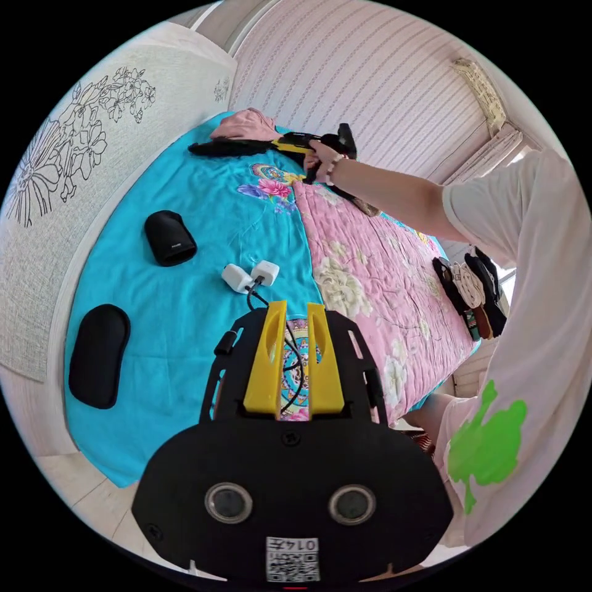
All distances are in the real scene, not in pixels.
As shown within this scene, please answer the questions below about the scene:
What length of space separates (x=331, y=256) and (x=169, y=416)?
50.8 cm

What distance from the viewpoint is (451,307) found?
865 millimetres

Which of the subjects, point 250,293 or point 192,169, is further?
point 192,169

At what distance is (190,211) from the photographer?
33.8 centimetres

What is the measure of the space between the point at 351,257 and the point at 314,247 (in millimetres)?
137

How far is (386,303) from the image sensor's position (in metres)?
0.494

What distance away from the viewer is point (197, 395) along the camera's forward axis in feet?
0.679

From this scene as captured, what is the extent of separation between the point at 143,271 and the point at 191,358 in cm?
18.6

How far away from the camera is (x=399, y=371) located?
39.1cm

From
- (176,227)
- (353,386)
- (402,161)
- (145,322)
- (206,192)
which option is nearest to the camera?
(353,386)

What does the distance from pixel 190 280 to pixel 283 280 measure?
192 mm

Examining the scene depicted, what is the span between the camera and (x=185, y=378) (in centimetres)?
20.9

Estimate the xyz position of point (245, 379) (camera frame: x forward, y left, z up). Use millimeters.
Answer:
(70, 23, -34)

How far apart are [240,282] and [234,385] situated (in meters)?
0.244

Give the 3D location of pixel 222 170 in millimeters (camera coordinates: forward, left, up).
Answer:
(458, 262, 448)

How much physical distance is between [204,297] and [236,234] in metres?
0.176

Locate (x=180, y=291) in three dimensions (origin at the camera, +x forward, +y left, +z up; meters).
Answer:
(0.261, 0.206, 0.017)

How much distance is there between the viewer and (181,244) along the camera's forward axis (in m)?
0.272

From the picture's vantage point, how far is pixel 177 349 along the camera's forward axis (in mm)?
222

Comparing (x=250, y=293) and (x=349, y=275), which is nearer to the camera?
(x=250, y=293)

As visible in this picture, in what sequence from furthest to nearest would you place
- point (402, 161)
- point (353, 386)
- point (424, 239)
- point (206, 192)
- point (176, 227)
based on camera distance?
point (402, 161) → point (424, 239) → point (206, 192) → point (176, 227) → point (353, 386)

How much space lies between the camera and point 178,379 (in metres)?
0.204

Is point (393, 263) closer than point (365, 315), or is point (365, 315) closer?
point (365, 315)
